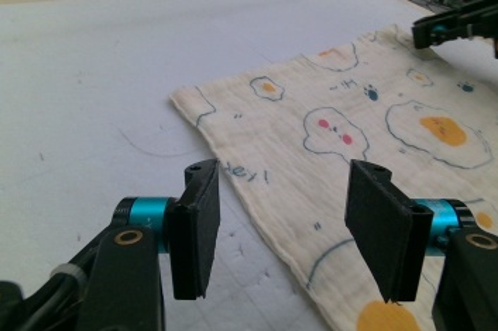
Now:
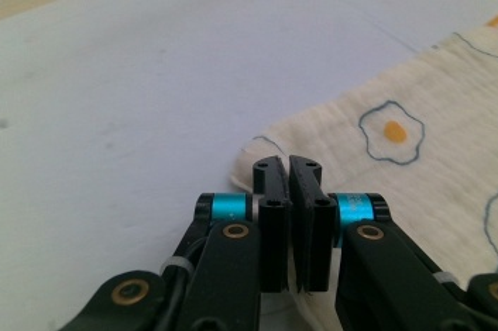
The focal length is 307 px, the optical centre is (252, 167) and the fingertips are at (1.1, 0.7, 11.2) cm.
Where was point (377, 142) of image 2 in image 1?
[260, 91]
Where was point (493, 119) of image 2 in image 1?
[316, 89]
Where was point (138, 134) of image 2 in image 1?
[100, 78]
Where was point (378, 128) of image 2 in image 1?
[260, 86]
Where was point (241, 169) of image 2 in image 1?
[179, 99]
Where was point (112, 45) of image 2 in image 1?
[80, 33]
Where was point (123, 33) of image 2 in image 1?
[89, 27]
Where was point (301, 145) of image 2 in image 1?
[217, 92]
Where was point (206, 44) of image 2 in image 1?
[150, 41]
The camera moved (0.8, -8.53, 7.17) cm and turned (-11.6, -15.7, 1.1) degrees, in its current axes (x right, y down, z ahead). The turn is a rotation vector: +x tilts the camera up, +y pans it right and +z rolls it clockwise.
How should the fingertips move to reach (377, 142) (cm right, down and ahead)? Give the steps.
In image 1: (260, 91)
Lens distortion: small
Without the rotation = (260, 91) rotated by (11.6, 15.7, -1.1) degrees = (349, 14)
Disparity in y = 14 - 142 = -128 px
Pixels from centre = 14 - 167 = -153 px
Depth = (focal length * move down - pixels from centre * move ahead) / disparity = (307 * (-8.53) - (-153) * 7.17) / (-128) = (-2618.71 - (-1097.01)) / (-128) = -1521.7 / (-128) = 11.9 cm
Right of the camera = (x - centre x) * depth / focal length = (377 - 252) * 11.9 / 307 = 4.8 cm
Down from the camera = (y - centre y) * depth / focal length = (142 - 167) * 11.9 / 307 = -1.0 cm
Offset = (right, down, depth) - fingertips = (4.8, -1.0, 11.9) - (1.1, 0.7, 11.2) = (3.7, -1.7, 0.7) cm
Between the fingers? maybe
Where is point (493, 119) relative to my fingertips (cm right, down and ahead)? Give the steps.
In image 1: (316, 89)
Lens distortion: small
Without the rotation = (316, 89) rotated by (11.6, 15.7, -1.1) degrees = (419, 2)
Disparity in y = 2 - 119 = -117 px
Pixels from centre = 2 - 167 = -165 px
Depth = (focal length * move down - pixels from centre * move ahead) / disparity = (307 * (-8.53) - (-165) * 7.17) / (-117) = (-2618.71 - (-1183.05)) / (-117) = -1435.66 / (-117) = 12.3 cm
Right of the camera ≈ 9.8 cm
Down from the camera ≈ -2.0 cm
Offset = (right, down, depth) - fingertips = (9.8, -2.0, 12.3) - (1.1, 0.7, 11.2) = (8.7, -2.7, 1.1) cm
Between the fingers? no
